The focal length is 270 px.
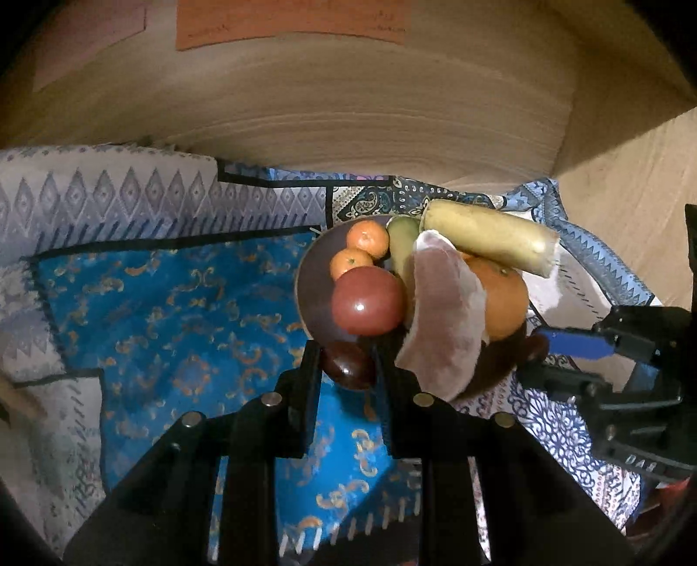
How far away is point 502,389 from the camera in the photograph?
0.546ft

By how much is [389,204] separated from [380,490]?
27.4 cm

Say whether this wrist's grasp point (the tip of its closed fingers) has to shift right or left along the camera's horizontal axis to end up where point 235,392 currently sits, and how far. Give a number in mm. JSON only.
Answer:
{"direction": "left", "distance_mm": 74}

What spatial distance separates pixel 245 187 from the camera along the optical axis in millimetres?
203

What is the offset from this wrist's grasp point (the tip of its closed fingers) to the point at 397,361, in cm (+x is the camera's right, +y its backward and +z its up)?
(2.7, -0.7, -0.8)

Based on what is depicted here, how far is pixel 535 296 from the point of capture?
0.775 ft

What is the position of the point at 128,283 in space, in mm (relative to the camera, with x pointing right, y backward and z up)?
(-145, -132, -2)

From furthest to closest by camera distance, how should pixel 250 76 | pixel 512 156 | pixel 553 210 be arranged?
pixel 553 210, pixel 512 156, pixel 250 76

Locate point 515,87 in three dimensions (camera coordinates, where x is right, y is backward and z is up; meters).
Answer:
(0.212, -0.222, 0.245)

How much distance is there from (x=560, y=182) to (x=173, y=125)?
537mm

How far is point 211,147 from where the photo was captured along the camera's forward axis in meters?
0.206

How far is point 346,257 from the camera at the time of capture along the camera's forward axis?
0.203 metres

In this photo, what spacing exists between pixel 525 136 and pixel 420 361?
361mm

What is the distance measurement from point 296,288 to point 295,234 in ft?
0.252

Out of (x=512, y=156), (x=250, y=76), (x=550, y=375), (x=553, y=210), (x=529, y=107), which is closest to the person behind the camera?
(x=550, y=375)

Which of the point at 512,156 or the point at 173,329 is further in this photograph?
the point at 512,156

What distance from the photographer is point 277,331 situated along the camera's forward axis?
187 mm

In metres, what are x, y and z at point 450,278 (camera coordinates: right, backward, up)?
(0.061, -0.153, 0.001)

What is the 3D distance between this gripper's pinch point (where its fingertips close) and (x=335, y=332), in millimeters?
54

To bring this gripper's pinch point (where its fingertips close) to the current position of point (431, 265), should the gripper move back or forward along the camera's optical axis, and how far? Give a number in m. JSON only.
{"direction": "forward", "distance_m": 0.027}

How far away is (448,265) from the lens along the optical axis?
156 mm

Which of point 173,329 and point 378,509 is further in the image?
point 173,329

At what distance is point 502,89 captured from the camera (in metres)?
0.223

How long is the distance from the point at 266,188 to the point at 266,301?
0.346ft

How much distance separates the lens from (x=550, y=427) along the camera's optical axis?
0.452ft

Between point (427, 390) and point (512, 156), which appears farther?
point (512, 156)

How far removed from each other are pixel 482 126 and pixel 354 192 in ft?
0.623
